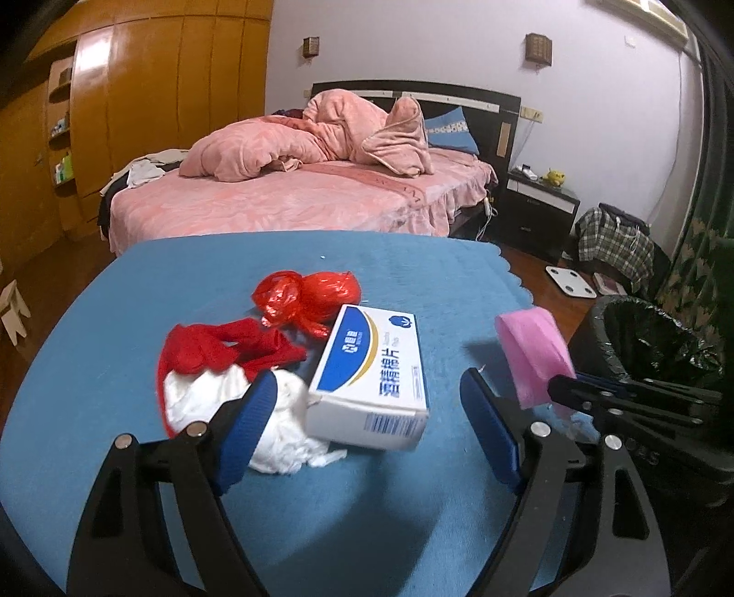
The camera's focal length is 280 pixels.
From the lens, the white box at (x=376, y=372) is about 137 mm away.
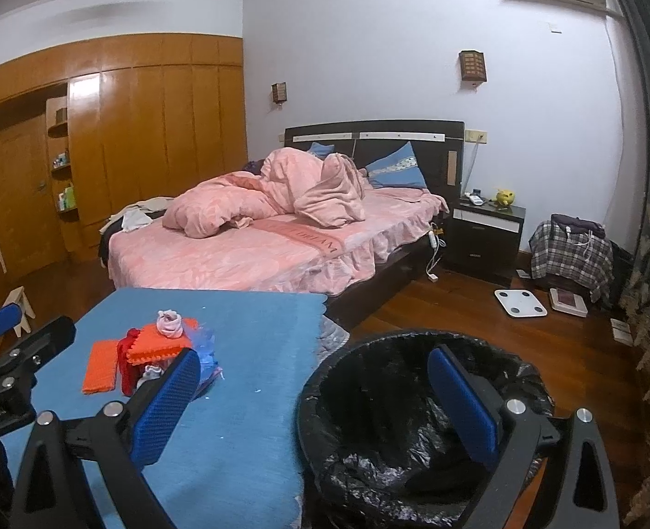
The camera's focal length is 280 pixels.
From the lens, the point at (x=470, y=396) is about 81 mm away.
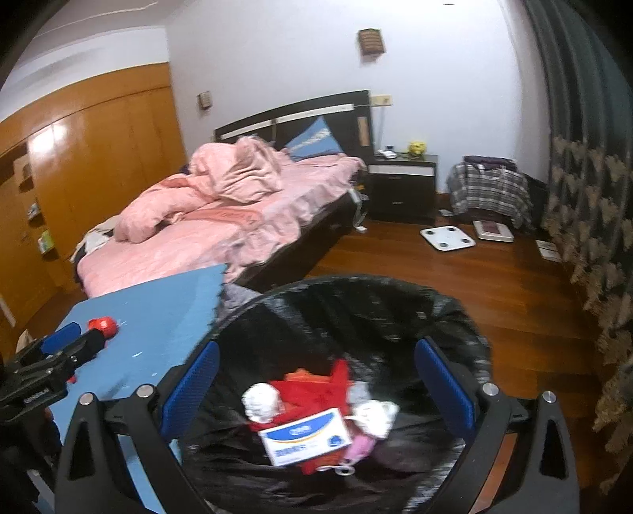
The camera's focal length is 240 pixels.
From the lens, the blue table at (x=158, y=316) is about 377 mm away.
